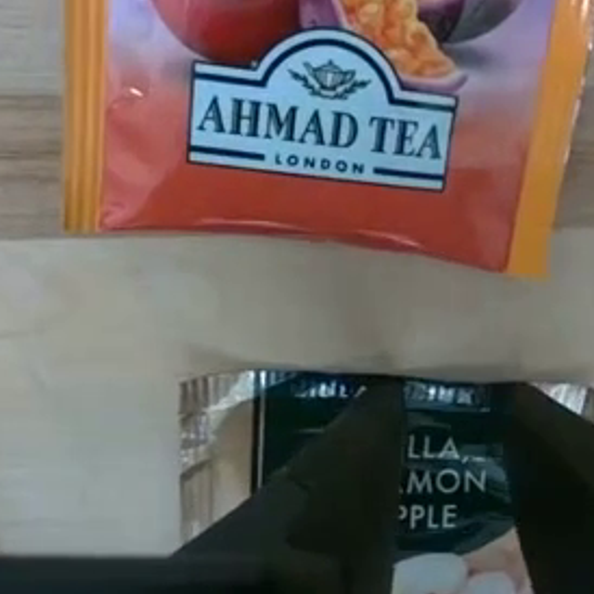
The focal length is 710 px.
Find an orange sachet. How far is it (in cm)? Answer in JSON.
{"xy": [341, 55], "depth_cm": 8.8}
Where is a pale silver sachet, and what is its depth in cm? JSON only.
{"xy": [217, 460], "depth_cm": 10.7}
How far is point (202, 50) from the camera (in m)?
0.086
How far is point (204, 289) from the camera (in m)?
0.098
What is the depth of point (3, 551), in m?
0.111
